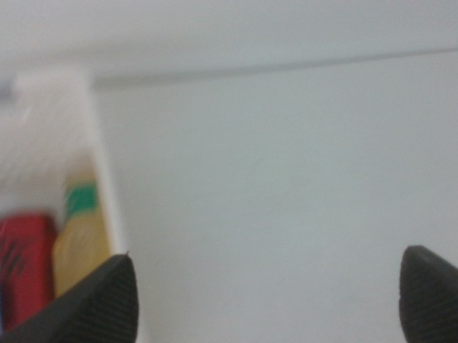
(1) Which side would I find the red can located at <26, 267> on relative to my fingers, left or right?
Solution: My answer: left.
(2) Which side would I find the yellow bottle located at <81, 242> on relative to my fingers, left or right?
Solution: My answer: left.
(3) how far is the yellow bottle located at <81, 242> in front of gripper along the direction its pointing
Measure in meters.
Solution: Roughly 0.241 m.
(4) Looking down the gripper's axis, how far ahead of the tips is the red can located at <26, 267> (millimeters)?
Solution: Around 220 mm to go.
